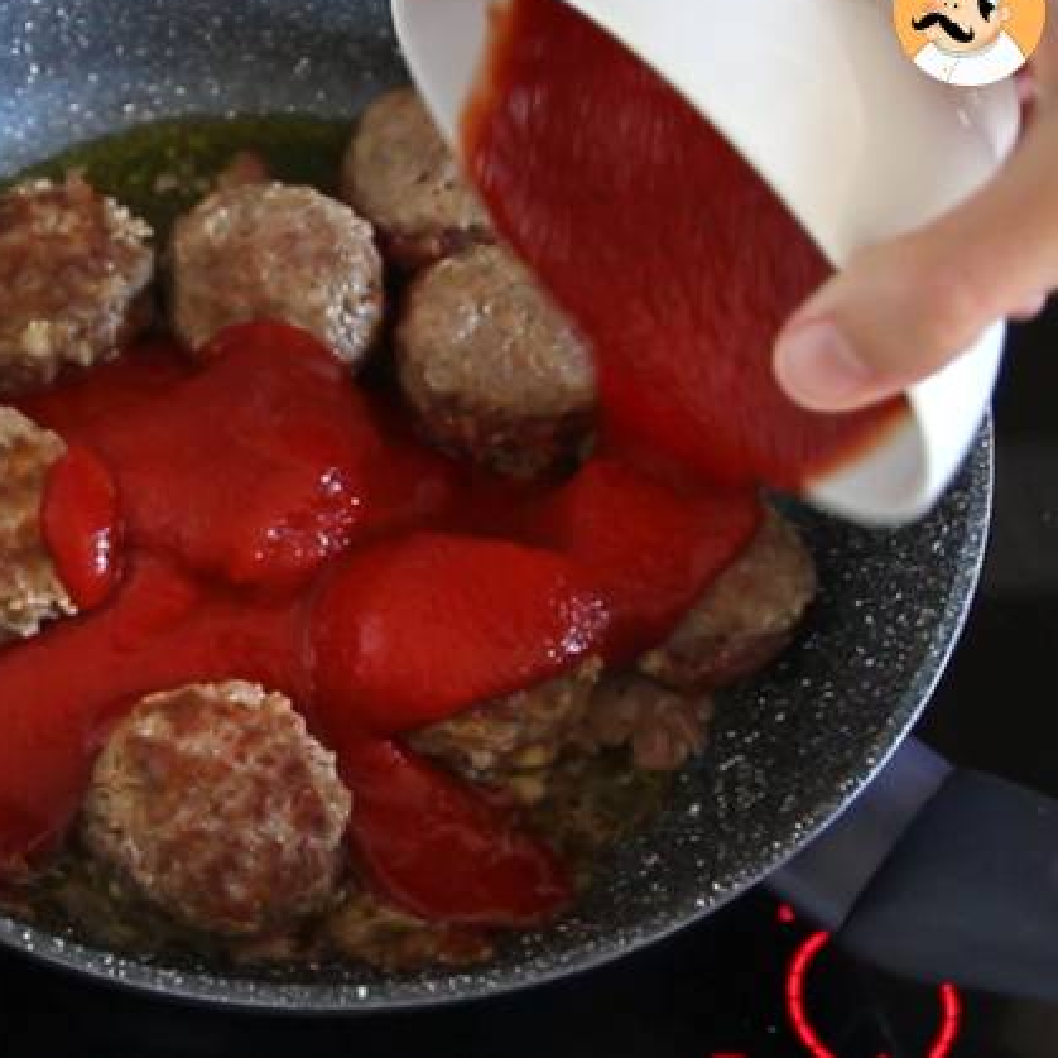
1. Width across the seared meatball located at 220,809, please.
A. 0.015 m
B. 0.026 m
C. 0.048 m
C. 0.048 m
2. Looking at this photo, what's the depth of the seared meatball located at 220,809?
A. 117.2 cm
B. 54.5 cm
B. 54.5 cm
